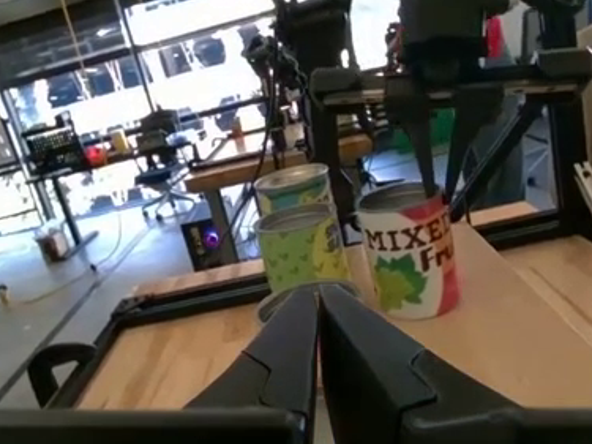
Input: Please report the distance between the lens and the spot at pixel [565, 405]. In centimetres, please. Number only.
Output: 27
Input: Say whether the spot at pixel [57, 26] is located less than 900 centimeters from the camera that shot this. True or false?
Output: true
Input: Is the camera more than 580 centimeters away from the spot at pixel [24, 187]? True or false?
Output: false
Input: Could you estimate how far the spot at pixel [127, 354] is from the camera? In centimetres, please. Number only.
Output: 73
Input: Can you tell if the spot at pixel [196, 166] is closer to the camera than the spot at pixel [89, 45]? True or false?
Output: true
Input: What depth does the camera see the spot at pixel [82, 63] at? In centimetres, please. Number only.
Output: 423
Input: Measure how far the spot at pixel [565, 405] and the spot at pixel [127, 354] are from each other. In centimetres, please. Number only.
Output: 61
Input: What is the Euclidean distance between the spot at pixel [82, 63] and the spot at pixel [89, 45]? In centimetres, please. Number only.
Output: 17
